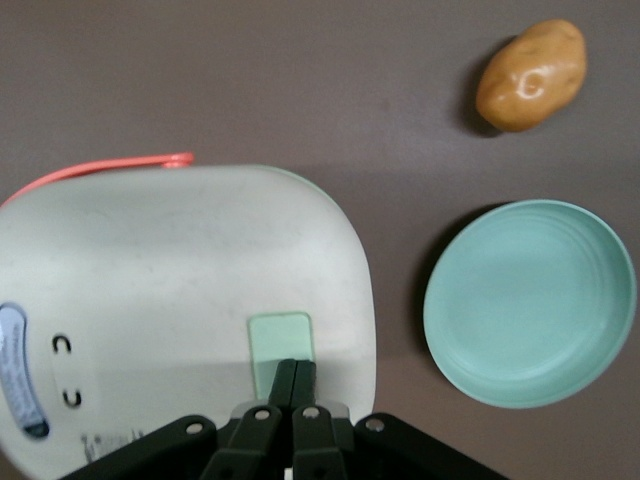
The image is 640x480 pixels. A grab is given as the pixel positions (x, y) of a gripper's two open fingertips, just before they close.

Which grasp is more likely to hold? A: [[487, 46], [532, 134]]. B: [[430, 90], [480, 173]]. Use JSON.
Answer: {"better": "A", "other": "misses"}

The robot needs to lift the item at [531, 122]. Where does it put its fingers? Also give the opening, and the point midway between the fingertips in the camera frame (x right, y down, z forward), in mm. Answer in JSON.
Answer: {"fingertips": [[494, 36], [551, 124]], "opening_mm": 87, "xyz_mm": [163, -130, 313]}

